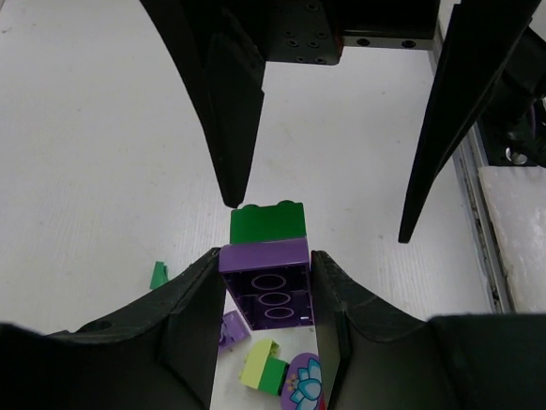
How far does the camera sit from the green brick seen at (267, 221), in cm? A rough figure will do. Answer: 15 centimetres from the camera.
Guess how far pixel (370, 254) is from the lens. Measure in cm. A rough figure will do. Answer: Roughly 44 centimetres from the viewpoint.
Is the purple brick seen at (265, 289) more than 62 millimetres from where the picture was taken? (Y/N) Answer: Y
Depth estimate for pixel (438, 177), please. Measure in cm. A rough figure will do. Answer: 49 centimetres or so.
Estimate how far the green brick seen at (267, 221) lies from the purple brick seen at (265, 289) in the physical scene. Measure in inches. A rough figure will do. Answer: approx 1 inch
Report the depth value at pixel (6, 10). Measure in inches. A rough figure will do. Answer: Pixel (6, 10) sits about 24 inches away.
